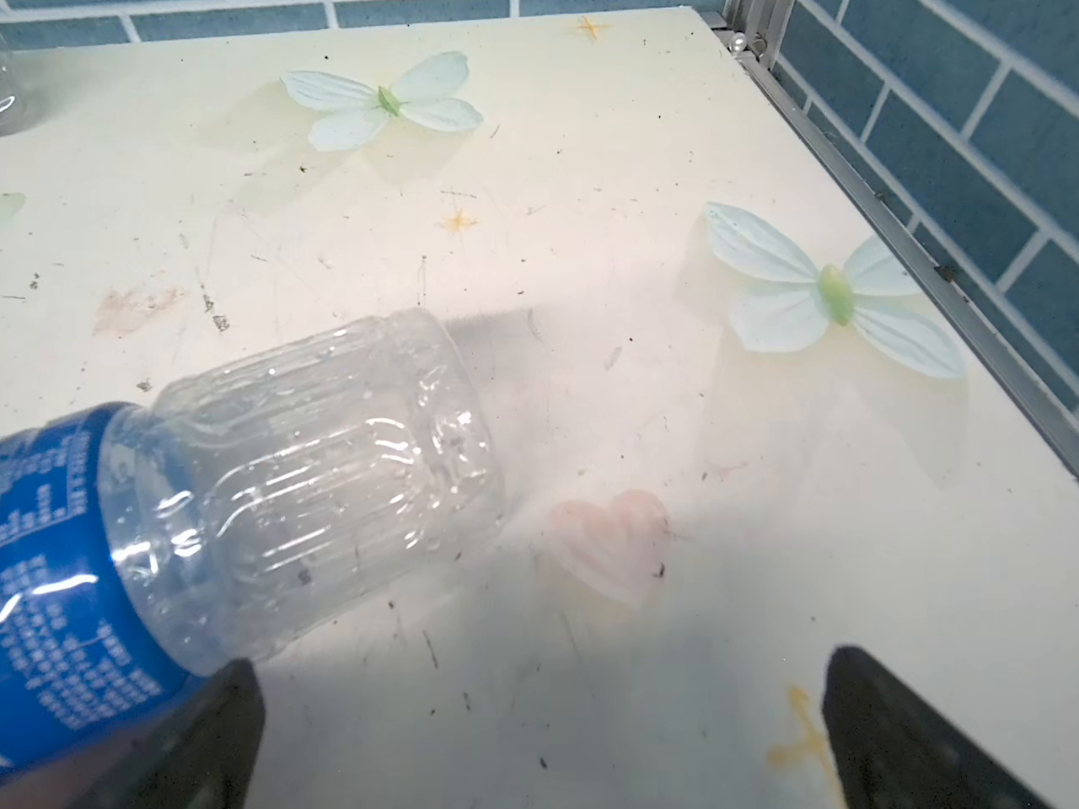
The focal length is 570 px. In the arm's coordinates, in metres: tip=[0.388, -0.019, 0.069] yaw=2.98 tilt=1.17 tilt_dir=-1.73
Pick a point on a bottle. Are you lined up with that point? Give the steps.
Bottle: at (47, 576)
Where the gripper would land if lowered straight down: (529, 745)
Gap right in the image: about -0.085 m
Gap up in the image: about 0.016 m
Image right, in the arm's axes = (cos(yaw), sin(yaw)) = (cos(2.98), sin(2.98)) = (-0.987, 0.161)
Image up, in the arm's axes = (-sin(yaw), cos(yaw)) = (-0.161, -0.987)
Move = gap right * image right + gap up * image up = -0.085 * (-0.987, 0.161) + 0.016 * (-0.161, -0.987) = (0.081, -0.029) m
Goal = tip + move = (0.388, -0.019) + (0.081, -0.029) = (0.469, -0.048) m
Length of the move = sqrt(0.081^2 + (-0.029)^2) = 0.086 m
Lined up (within 0.02 m)? 0.086 >= 0.02, so no
